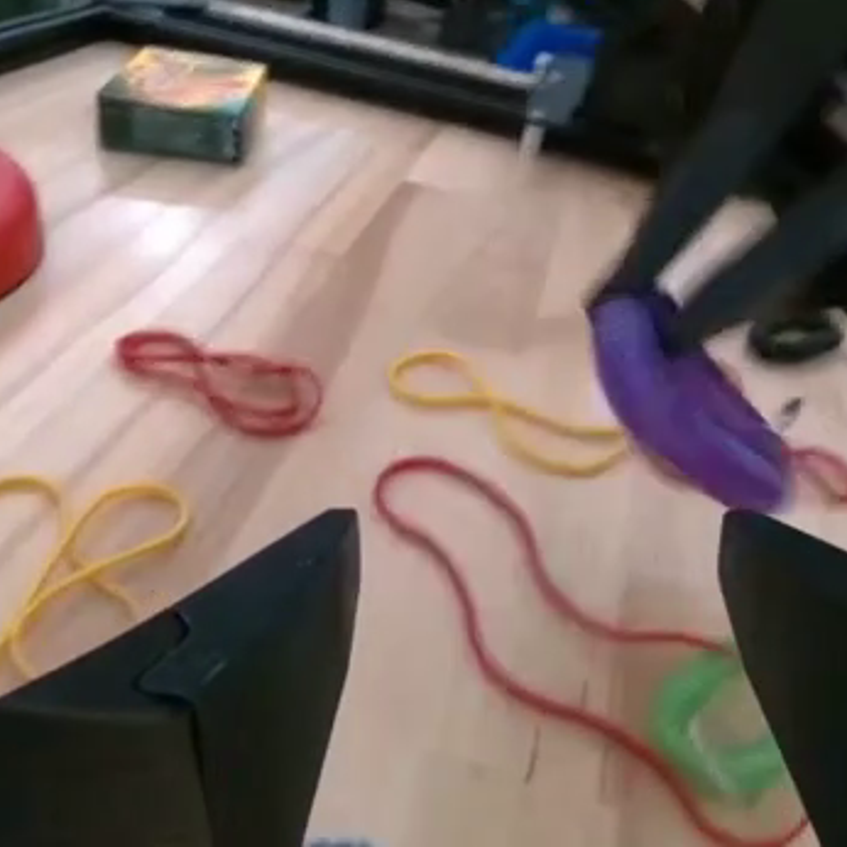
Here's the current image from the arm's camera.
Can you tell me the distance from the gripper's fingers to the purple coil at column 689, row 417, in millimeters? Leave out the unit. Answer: 38
